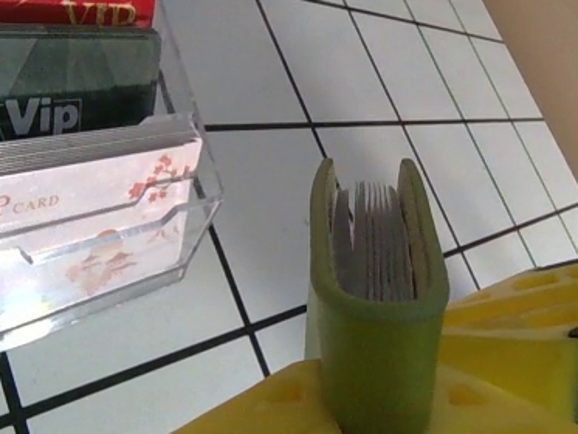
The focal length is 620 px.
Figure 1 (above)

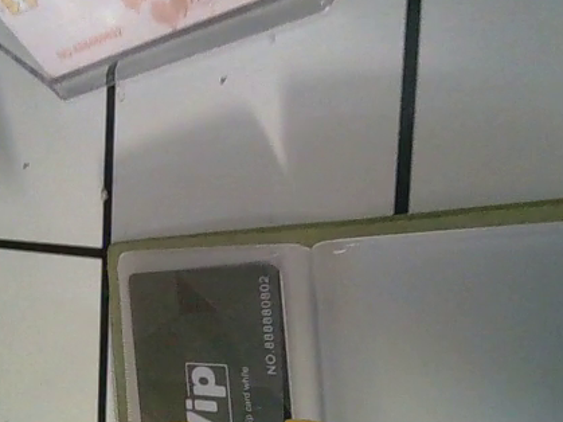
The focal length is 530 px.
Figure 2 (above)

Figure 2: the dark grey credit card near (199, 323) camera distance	156 mm
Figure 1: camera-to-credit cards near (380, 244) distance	90 mm
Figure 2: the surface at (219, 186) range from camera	165 mm
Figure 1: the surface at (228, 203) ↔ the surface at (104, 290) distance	85 mm
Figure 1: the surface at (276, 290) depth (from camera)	295 mm
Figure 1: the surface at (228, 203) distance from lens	298 mm
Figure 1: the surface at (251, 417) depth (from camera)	77 mm
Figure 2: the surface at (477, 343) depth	133 mm
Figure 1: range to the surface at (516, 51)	709 mm
